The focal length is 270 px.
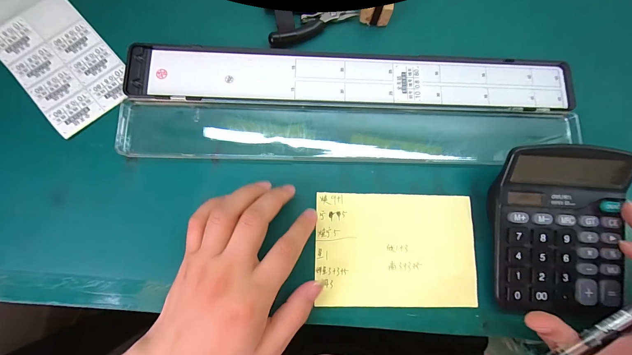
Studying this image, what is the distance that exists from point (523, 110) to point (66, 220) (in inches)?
17.68

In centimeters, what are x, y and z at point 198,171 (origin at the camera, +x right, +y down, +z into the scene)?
(-11.2, -0.6, 25.6)

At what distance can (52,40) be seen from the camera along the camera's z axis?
0.879 feet

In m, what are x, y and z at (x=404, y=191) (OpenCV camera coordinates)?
(0.089, 0.014, 0.270)

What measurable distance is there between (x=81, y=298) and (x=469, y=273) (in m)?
0.35

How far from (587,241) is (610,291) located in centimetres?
4.7

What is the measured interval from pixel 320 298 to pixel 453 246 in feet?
0.44

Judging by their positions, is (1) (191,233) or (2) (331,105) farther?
(2) (331,105)

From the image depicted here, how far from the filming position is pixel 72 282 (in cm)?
23.7

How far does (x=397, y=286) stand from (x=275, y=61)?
0.813ft

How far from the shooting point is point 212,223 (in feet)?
0.64

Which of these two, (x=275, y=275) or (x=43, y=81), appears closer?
(x=275, y=275)

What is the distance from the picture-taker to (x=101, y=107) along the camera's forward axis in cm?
25.8

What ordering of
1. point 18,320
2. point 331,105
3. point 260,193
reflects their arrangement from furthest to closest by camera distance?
point 18,320
point 331,105
point 260,193

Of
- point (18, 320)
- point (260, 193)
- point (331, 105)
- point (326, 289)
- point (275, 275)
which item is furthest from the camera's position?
point (18, 320)

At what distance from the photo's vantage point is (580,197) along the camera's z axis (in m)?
0.24

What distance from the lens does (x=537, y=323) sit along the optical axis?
0.21m

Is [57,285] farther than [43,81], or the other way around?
[43,81]

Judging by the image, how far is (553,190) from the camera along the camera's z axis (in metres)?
0.24

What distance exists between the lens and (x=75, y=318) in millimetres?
771

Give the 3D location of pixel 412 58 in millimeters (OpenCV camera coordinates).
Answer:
(102, -125, 284)

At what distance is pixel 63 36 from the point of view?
0.882 feet

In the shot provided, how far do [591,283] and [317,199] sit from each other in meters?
0.25
